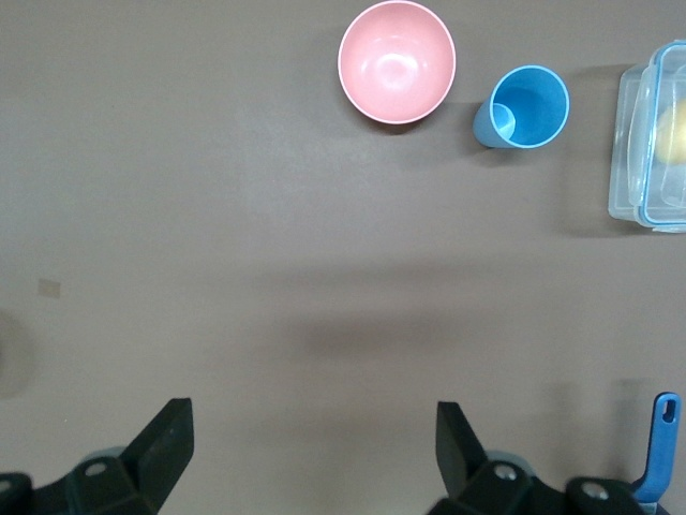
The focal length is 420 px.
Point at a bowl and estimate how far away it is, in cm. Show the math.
Location: (397, 53)
Endpoints: (353, 105), (439, 19)
Apparent size = √((439 − 353)² + (105 − 19)²) = 122 px
Physical size ≈ 13.5 cm
Distance from the camera = focal length × physical size / apparent size = 420 × 13.5 / 122 = 46.5 cm
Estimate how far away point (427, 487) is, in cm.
60.3
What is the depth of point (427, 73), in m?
0.505
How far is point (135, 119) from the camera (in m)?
0.533
